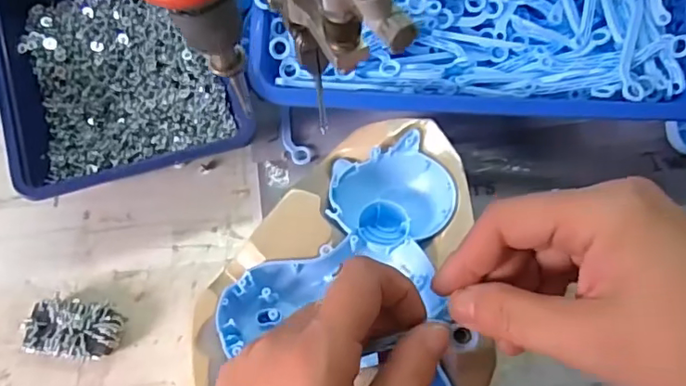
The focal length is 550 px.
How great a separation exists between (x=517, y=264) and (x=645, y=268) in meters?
0.055

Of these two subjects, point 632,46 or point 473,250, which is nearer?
point 473,250

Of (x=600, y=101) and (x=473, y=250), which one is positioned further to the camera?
(x=600, y=101)

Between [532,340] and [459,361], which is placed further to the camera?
[459,361]

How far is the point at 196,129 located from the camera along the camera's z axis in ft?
1.191

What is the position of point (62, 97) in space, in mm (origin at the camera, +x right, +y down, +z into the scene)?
(-184, -62, 361)

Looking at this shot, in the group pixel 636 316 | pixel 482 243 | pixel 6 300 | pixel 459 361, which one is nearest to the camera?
pixel 636 316

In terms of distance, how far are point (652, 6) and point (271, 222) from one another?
284 mm

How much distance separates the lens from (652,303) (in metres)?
0.175

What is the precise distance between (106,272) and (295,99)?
0.164 meters

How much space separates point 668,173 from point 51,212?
16.68 inches

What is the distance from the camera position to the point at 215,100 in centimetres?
36.5

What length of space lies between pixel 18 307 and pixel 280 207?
179 millimetres

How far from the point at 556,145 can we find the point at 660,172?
7.1 cm

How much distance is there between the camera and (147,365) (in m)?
0.330

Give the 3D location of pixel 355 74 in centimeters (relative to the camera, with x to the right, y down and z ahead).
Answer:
(0.8, -7.7, 35.9)

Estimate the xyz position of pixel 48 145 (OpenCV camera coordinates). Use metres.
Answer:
(-0.186, -0.030, 0.349)

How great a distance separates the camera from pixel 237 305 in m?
0.302

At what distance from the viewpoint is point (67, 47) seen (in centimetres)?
36.5

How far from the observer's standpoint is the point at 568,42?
1.188ft

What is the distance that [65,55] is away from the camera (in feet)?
1.192

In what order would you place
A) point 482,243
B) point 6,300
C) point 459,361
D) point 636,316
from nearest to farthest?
point 636,316
point 482,243
point 459,361
point 6,300

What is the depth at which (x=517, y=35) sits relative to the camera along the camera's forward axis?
380 millimetres
